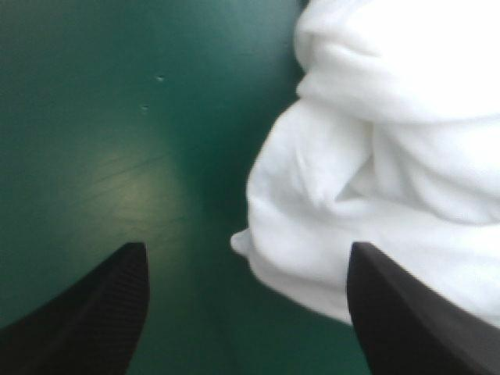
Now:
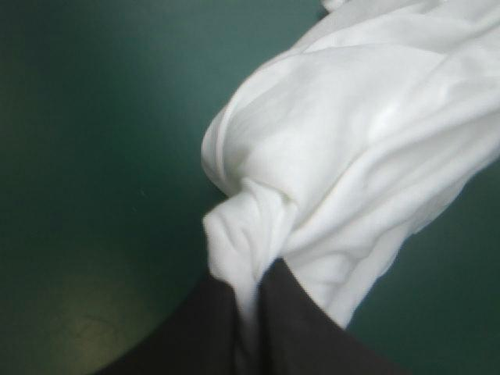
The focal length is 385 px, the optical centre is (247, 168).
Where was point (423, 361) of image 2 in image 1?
out of view
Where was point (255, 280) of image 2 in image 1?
moved
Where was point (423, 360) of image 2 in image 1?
out of view
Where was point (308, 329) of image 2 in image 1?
on the gripper
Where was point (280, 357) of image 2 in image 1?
on the gripper
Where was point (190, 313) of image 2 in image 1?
on the gripper
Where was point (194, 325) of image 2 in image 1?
on the gripper
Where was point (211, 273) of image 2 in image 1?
on the gripper
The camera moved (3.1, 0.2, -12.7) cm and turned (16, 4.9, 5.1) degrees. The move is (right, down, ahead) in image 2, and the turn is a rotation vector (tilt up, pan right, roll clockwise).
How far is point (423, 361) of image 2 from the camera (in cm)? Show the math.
Same point in image 1: out of view, so can't triangulate
Depth by eye ≈ 26.5 cm
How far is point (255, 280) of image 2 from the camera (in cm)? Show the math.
Same point in image 1: it moved, so can't triangulate
Depth by eye ≈ 10.2 cm
